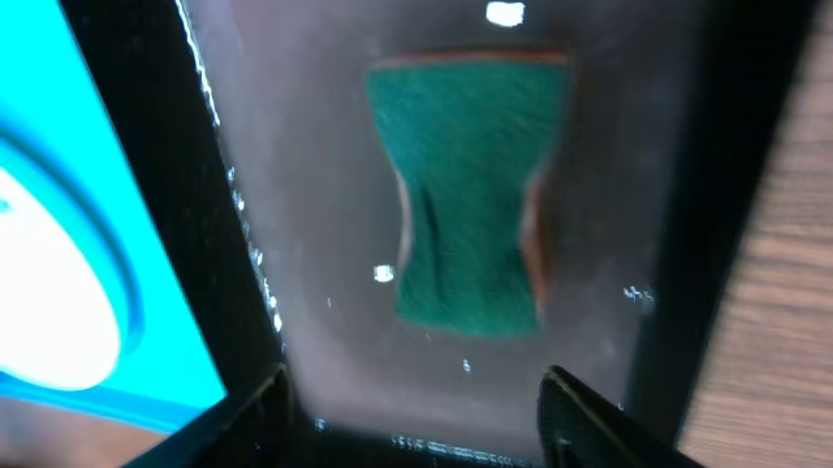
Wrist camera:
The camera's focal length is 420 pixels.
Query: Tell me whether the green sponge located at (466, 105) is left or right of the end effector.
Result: right
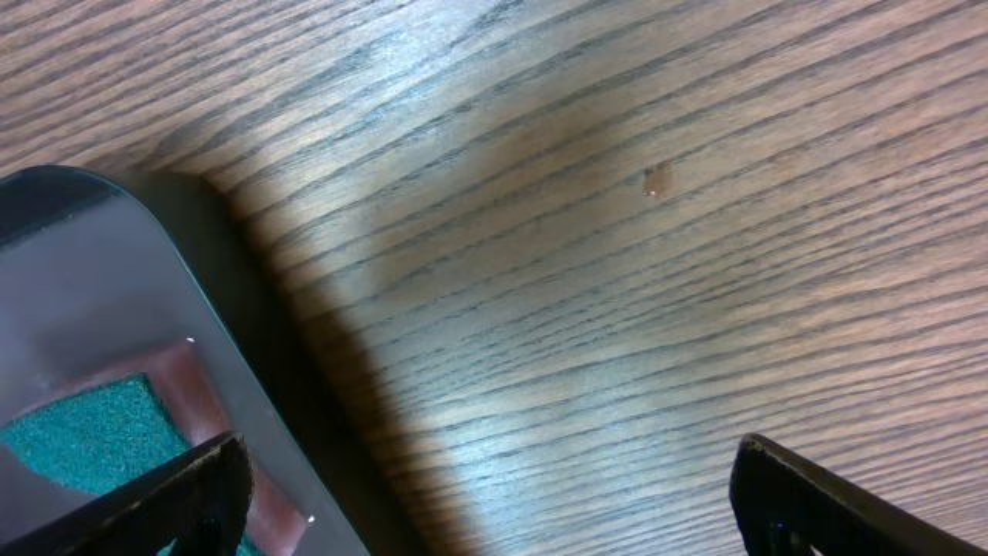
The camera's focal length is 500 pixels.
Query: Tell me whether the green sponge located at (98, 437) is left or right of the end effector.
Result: left
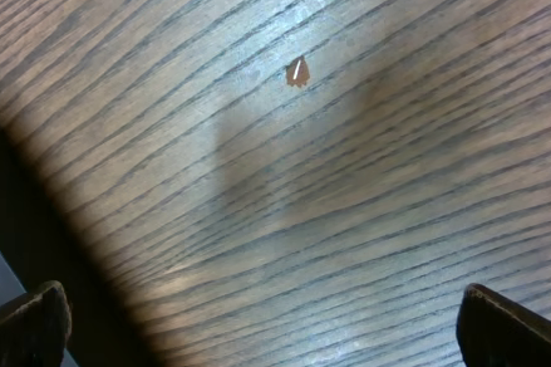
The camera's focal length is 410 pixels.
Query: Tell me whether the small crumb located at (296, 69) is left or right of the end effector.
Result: right
